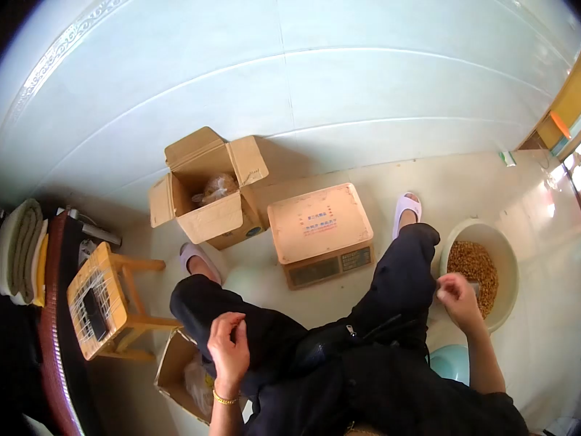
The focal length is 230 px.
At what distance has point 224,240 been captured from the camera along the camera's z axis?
32.90 inches

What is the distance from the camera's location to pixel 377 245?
0.88 m

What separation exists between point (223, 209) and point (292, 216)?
267mm

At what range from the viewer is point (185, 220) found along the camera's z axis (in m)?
0.61

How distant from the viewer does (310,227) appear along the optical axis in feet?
2.55

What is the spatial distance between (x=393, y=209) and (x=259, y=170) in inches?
24.70

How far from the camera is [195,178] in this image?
76.6cm

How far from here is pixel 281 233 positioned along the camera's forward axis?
77.0 cm

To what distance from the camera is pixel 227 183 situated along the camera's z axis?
2.649 feet

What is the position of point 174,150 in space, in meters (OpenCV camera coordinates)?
(-0.381, -0.220, 0.644)

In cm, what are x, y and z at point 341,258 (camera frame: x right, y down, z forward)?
(17.6, 14.0, 76.0)

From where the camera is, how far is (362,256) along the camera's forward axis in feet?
2.50

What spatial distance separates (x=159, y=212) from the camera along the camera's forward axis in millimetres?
615

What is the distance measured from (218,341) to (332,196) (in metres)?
0.62

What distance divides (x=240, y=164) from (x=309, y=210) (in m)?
0.29

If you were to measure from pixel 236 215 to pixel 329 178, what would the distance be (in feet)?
1.70

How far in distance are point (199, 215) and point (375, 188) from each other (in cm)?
74.4

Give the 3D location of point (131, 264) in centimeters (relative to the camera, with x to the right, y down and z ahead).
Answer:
(-61.3, 16.9, 68.6)
